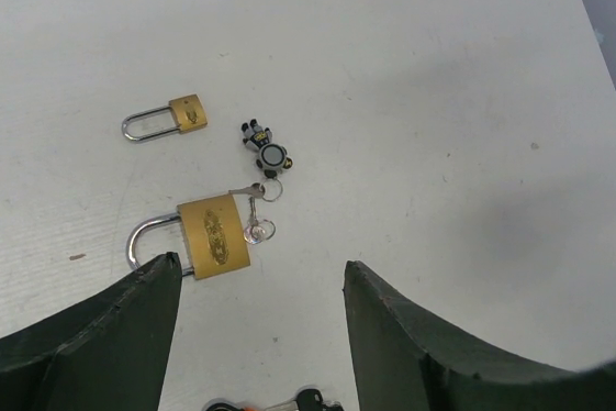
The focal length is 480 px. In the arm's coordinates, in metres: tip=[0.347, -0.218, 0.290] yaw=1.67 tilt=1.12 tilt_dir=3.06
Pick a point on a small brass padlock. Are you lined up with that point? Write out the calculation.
Small brass padlock: at (187, 109)
Spot straight below the gripper: (158, 293)
Error right in the picture ~ 0.014 m
Error up in the picture ~ 0.163 m
Picture right, in the arm's axes = (cos(yaw), sin(yaw)) = (cos(1.67), sin(1.67)) = (-0.099, 0.995)
Picture up, in the arm's axes = (-sin(yaw), cos(yaw)) = (-0.995, -0.099)
Move = error right * picture right + error up * picture up = 0.014 * (-0.099, 0.995) + 0.163 * (-0.995, -0.099) = (-0.164, -0.002) m
New position = tip + move = (0.347, -0.218) + (-0.164, -0.002) = (0.183, -0.220) m
Distance to move = sqrt((-0.164)**2 + (-0.002)**2) = 0.164 m
Lined up (within 0.02 m)? 0.164 >= 0.02, so no
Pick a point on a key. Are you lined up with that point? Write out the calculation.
Key: at (306, 404)
Spot straight below the gripper: (158, 293)
Error right in the picture ~ 0.135 m
Error up in the picture ~ -0.095 m
Picture right, in the arm's axes = (cos(yaw), sin(yaw)) = (cos(1.67), sin(1.67)) = (-0.099, 0.995)
Picture up, in the arm's axes = (-sin(yaw), cos(yaw)) = (-0.995, -0.099)
Move = error right * picture right + error up * picture up = 0.135 * (-0.099, 0.995) + (-0.095) * (-0.995, -0.099) = (0.081, 0.144) m
New position = tip + move = (0.347, -0.218) + (0.081, 0.144) = (0.428, -0.074) m
Distance to move = sqrt(0.081**2 + 0.144**2) = 0.165 m
Lined up (within 0.02 m)? 0.165 >= 0.02, so no
